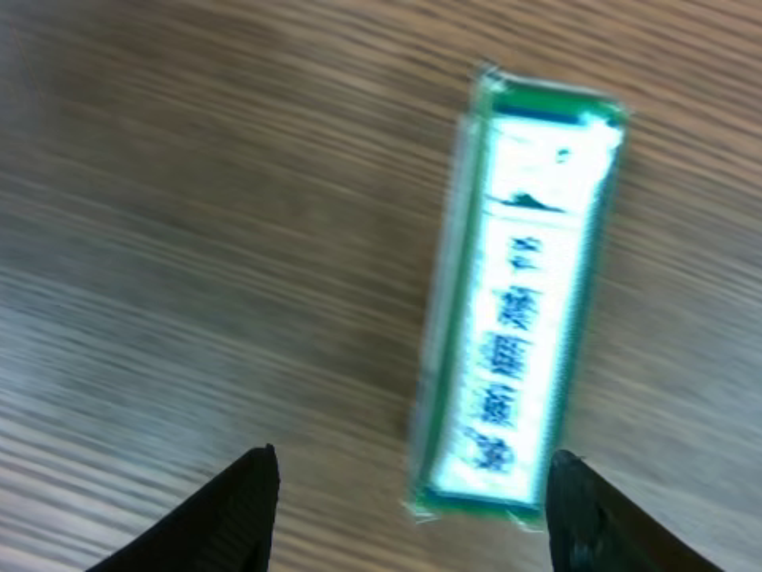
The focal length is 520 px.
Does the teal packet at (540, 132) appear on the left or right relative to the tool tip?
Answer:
right
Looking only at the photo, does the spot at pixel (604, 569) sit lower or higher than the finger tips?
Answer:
lower
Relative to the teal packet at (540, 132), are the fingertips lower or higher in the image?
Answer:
lower
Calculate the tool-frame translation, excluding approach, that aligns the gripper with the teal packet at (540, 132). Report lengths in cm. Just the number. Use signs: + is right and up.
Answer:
(2.6, 5.6)
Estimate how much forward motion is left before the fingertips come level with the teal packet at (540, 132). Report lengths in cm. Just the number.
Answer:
3.7
